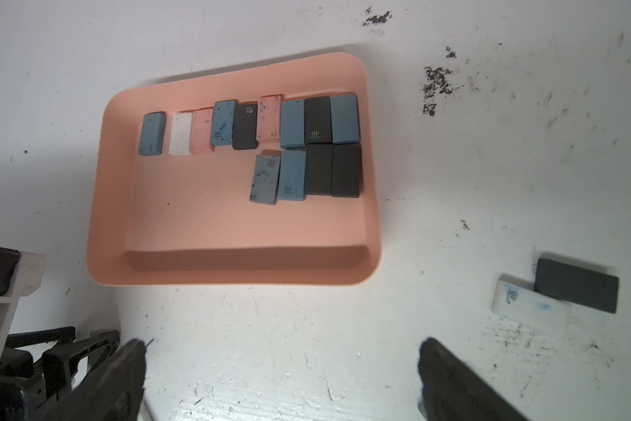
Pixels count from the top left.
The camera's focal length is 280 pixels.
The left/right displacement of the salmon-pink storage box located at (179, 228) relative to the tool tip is eleven centimetres left.
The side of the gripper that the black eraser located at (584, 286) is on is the right.
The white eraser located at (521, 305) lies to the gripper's right.
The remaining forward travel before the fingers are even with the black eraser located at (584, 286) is nine centimetres.
